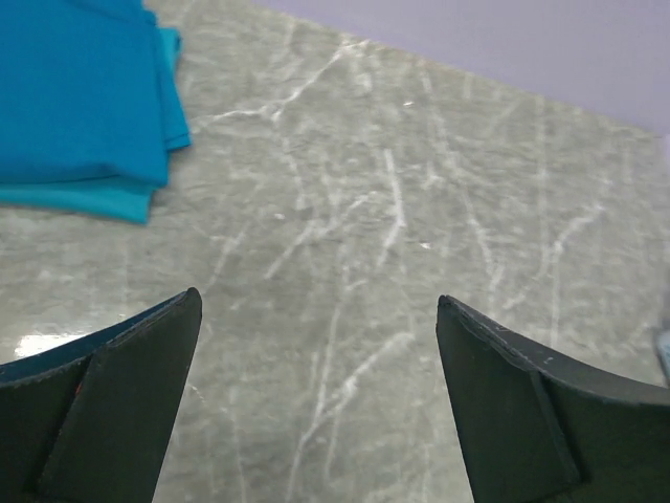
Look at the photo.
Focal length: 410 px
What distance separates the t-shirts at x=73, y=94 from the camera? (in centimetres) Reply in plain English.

The t-shirts at x=73, y=94 appears at a camera distance of 32.6 cm.

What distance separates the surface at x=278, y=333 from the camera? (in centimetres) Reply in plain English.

The surface at x=278, y=333 appears at a camera distance of 38.0 cm.

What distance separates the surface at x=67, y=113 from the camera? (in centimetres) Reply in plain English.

The surface at x=67, y=113 appears at a camera distance of 31.7 cm.

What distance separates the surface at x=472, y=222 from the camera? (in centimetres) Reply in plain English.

The surface at x=472, y=222 appears at a camera distance of 52.3 cm.

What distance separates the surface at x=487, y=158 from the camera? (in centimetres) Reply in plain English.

The surface at x=487, y=158 appears at a camera distance of 57.4 cm.

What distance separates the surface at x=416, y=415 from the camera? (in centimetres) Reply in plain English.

The surface at x=416, y=415 appears at a camera distance of 41.1 cm.

